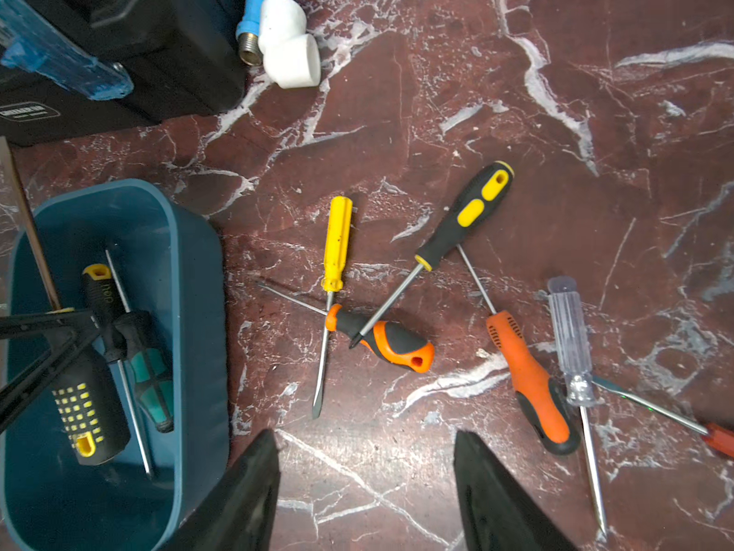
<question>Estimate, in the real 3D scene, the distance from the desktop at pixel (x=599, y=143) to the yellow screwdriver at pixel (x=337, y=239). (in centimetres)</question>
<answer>19.2 centimetres</answer>
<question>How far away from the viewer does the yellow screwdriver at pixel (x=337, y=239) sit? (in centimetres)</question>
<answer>23.3 centimetres</answer>
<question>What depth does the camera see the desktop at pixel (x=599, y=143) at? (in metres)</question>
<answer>0.212 metres</answer>
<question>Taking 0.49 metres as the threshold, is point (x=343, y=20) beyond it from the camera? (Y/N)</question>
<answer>N</answer>
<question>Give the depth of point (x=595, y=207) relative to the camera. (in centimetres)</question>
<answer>21.0 centimetres</answer>
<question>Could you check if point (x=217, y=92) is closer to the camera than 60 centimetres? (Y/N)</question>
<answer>Y</answer>
